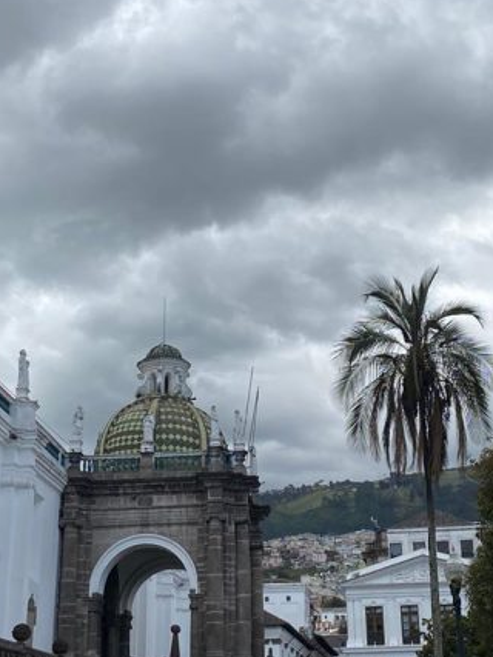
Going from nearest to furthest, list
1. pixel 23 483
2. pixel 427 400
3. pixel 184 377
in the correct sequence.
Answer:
pixel 427 400, pixel 23 483, pixel 184 377

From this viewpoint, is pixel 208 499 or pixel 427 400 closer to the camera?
pixel 427 400

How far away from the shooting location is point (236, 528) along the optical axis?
46.0 m

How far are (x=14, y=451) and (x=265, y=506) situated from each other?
1227 centimetres

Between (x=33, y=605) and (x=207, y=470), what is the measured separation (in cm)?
885

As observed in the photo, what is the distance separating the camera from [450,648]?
186ft

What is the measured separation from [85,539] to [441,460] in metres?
23.5

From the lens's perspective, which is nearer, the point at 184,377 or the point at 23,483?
the point at 23,483

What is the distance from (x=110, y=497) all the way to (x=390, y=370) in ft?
74.4

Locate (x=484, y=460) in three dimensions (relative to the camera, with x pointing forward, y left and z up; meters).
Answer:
(25.31, -5.38, -3.00)

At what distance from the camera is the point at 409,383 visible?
26.3 m

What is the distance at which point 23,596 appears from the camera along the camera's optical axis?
4018 cm

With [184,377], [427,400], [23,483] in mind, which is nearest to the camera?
[427,400]

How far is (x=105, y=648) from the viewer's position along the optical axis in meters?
46.9

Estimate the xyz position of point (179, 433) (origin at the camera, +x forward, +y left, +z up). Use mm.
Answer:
(50358, 3003, -4712)

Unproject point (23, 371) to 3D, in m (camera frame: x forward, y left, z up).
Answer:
(42.29, 8.39, -1.63)

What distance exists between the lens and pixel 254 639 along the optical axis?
148 ft

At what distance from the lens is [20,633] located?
24.6 m

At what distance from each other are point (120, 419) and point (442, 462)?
27835mm

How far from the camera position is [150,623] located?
63043 mm

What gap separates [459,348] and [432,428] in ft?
6.60

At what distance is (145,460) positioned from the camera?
47.5 m
